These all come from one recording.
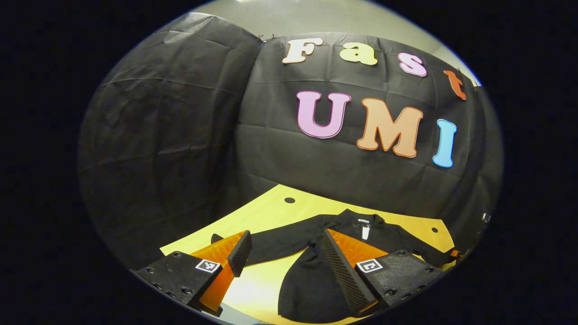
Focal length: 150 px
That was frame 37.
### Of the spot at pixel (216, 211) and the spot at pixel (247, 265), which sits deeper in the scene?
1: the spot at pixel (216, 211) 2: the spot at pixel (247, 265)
1

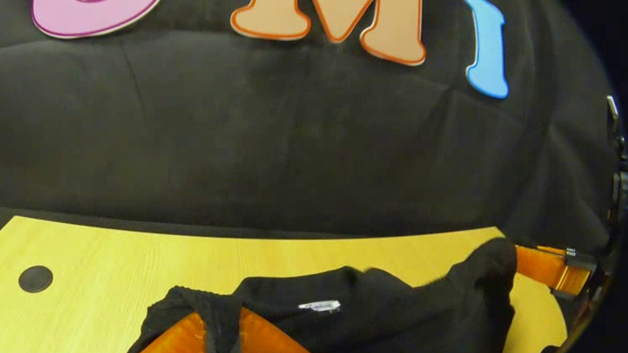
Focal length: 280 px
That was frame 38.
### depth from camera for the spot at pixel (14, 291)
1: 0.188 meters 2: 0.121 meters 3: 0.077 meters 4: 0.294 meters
2

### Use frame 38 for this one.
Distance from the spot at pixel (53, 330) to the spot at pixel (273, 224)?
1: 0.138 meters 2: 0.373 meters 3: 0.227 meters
2

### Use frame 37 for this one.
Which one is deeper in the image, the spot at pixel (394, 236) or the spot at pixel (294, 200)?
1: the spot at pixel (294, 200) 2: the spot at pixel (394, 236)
1

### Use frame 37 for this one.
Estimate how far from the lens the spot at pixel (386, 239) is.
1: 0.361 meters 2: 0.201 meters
1

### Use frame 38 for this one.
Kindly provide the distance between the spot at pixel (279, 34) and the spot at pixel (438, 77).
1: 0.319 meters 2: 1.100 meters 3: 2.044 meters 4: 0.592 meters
1

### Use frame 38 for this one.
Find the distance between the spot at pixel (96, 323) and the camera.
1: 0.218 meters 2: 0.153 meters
2

